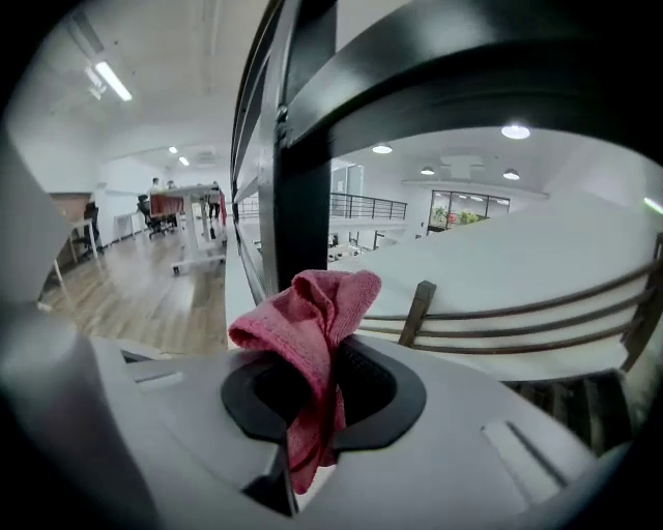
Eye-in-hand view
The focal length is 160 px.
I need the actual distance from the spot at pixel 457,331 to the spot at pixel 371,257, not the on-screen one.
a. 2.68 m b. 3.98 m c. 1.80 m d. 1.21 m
d
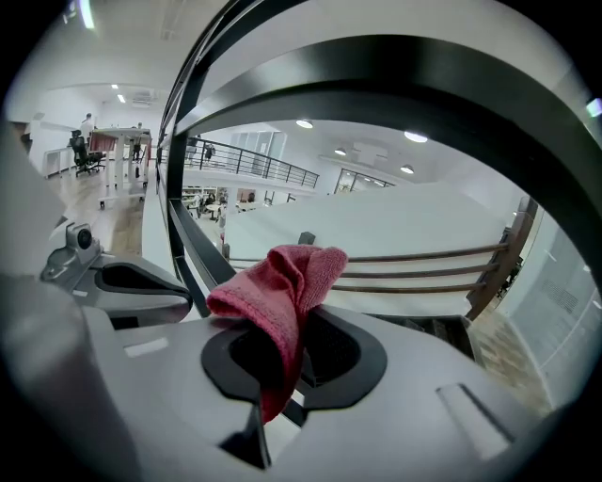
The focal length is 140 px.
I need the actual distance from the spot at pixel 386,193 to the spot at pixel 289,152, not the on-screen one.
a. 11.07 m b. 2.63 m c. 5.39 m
c
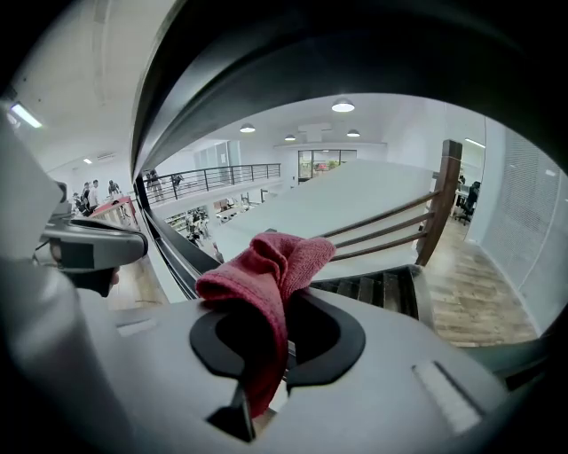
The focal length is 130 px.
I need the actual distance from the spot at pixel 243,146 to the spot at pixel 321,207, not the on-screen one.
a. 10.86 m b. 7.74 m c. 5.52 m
c
